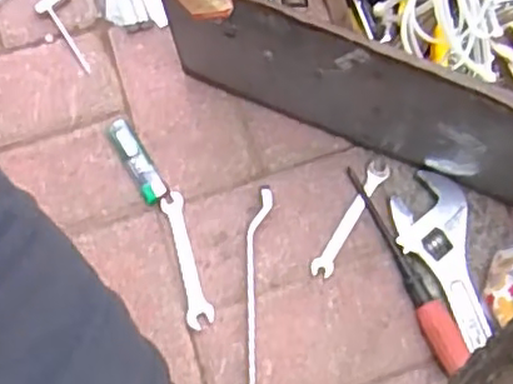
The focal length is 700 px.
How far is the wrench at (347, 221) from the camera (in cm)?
64.1
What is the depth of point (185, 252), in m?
0.613
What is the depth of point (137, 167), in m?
0.643
